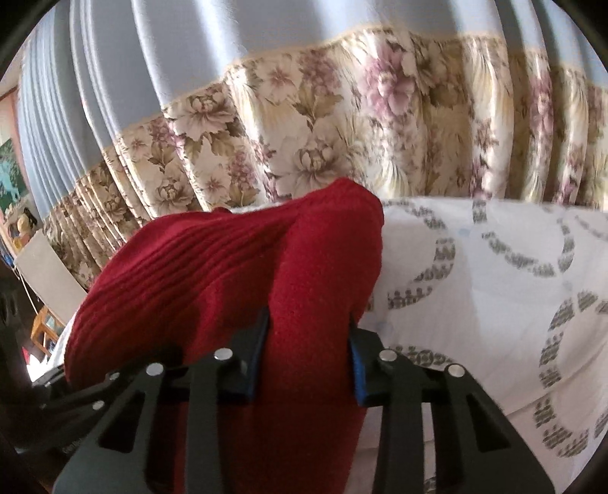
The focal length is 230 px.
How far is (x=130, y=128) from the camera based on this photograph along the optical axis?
0.445 metres

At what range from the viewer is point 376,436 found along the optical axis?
0.102 m

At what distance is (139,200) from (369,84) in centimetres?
76.3

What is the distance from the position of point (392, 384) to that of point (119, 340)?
0.478ft

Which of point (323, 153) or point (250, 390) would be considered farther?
point (323, 153)

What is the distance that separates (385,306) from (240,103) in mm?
408

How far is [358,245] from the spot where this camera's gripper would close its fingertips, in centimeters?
4.9

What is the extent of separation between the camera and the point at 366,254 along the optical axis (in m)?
0.128

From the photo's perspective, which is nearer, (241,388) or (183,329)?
(241,388)

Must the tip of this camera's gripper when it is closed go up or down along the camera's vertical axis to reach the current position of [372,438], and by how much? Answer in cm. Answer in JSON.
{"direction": "down", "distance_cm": 7.6}

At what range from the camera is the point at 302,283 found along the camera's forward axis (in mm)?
111

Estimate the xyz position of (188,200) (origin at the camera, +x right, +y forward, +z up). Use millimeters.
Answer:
(-364, 661, 156)

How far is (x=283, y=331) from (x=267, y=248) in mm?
64

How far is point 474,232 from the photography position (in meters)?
0.204

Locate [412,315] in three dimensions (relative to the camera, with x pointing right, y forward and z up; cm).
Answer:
(8.3, 16.0, -5.0)

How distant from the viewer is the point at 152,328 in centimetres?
11.4

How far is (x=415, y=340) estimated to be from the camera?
0.144 meters

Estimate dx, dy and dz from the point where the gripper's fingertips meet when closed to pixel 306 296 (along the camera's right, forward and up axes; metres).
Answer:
(0.000, -0.024, 0.015)

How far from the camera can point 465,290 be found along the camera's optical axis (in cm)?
16.0

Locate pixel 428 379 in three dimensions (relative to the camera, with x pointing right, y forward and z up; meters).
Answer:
(0.044, 0.066, -0.047)

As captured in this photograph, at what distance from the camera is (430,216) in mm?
242

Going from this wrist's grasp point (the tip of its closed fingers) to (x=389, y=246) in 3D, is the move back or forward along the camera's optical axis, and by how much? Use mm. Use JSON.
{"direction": "forward", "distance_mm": 93}

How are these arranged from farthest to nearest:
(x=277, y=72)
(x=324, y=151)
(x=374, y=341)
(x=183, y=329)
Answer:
1. (x=324, y=151)
2. (x=277, y=72)
3. (x=183, y=329)
4. (x=374, y=341)

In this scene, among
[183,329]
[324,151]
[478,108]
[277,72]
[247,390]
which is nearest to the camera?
[247,390]

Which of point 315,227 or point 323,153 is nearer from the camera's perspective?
point 315,227

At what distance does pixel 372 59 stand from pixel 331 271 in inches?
12.90

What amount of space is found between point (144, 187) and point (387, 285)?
2.203 ft
